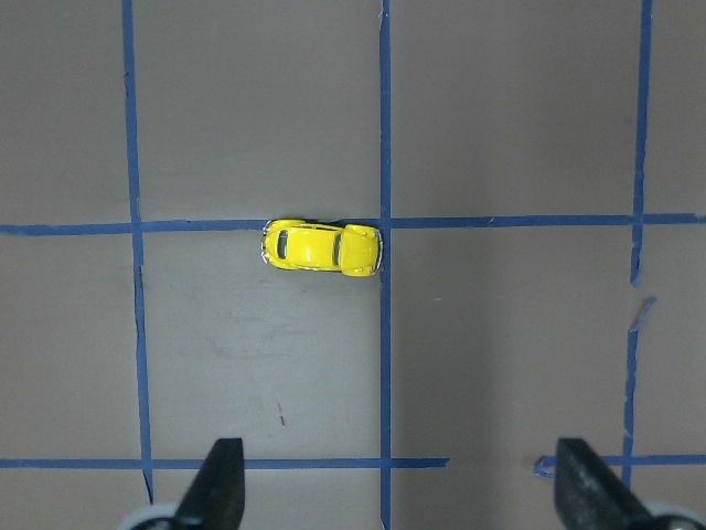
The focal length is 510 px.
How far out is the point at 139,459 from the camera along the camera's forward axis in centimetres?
51.9

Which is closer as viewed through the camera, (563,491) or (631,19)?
(563,491)

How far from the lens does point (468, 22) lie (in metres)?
0.474

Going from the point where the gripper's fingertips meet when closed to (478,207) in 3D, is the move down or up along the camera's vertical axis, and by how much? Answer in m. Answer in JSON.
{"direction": "up", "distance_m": 0.115}

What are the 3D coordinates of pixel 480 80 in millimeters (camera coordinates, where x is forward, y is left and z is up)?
(479, -116, 175)

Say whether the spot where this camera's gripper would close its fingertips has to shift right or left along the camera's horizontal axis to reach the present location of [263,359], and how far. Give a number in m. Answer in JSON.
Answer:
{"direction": "left", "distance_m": 0.105}

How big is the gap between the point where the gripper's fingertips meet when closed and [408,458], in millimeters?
381

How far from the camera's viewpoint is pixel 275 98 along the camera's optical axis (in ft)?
1.589

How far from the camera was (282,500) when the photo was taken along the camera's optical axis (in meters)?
0.521

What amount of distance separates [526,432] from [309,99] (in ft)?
1.273

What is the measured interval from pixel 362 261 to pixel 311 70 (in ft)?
0.611

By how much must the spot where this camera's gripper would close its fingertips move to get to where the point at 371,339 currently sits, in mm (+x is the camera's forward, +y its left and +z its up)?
(345, -3, -14)

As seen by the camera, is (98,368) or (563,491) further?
(98,368)

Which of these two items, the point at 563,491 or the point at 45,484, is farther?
the point at 45,484

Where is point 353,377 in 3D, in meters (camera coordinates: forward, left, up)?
(0.509, 0.002, -0.109)

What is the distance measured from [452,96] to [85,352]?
0.437 metres

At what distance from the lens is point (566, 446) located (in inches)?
5.43

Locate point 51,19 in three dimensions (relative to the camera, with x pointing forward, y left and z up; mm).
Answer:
(479, 287, 233)

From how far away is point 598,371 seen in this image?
503 mm

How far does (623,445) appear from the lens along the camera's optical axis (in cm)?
51.0

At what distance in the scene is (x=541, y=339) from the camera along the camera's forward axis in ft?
1.644

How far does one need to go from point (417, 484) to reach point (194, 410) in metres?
0.237

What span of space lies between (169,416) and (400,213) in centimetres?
30.8

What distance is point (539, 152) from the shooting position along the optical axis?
0.485 m

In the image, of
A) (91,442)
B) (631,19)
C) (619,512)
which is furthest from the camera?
(91,442)

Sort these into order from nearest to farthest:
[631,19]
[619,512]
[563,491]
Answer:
[619,512] → [563,491] → [631,19]

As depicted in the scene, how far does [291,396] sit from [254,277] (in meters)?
0.125
